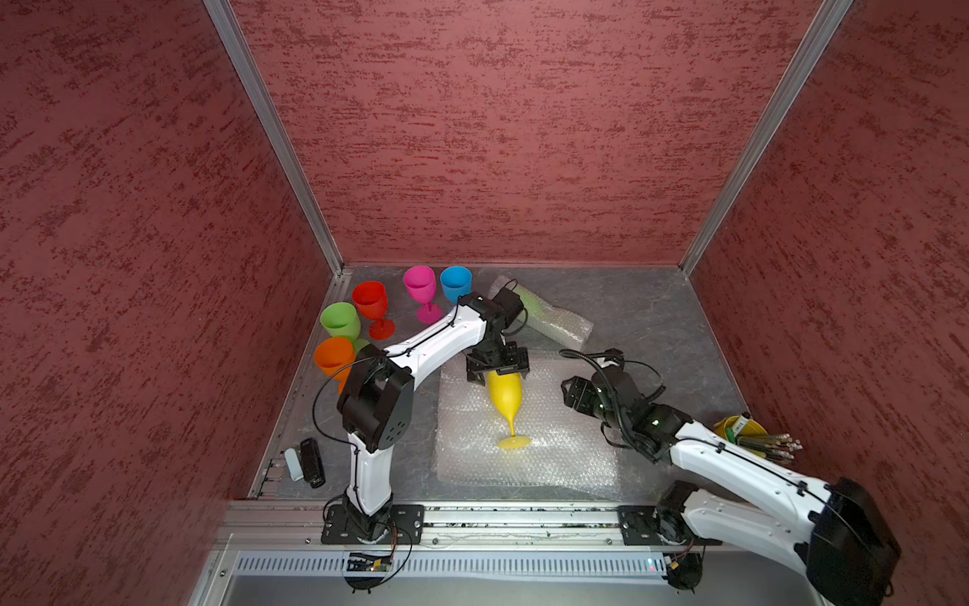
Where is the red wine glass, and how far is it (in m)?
(370, 300), 0.915 m
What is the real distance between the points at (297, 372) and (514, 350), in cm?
65.4
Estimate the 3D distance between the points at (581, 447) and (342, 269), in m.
0.942
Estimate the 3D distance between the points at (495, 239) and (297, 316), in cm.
62.2
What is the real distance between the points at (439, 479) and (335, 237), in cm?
82.0
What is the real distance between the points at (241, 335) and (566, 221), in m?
0.891
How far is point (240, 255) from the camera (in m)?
0.802
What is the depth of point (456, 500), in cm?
78.4
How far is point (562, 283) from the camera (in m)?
1.197
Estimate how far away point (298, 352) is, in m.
1.037
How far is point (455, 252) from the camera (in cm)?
122.1
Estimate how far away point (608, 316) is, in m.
1.108
